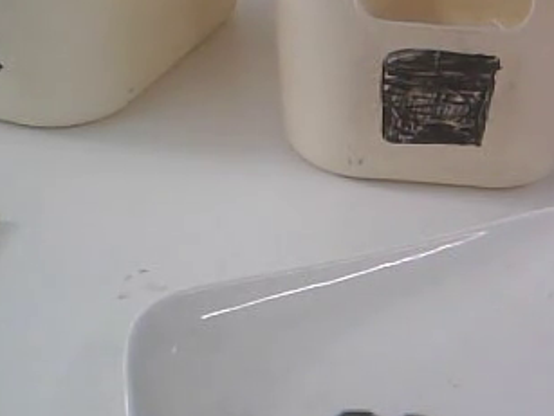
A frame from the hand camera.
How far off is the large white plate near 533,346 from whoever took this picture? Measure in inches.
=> roughly 14.2 inches
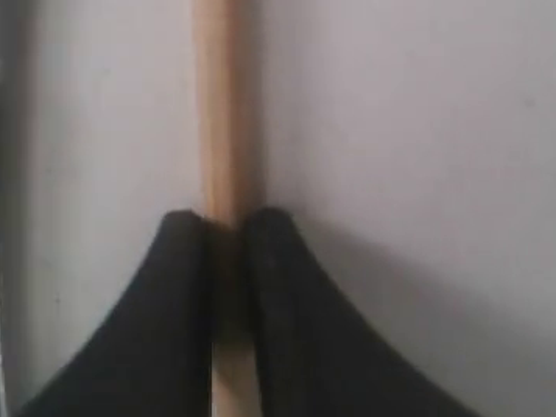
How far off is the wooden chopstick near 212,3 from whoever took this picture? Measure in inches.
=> roughly 4.3 inches
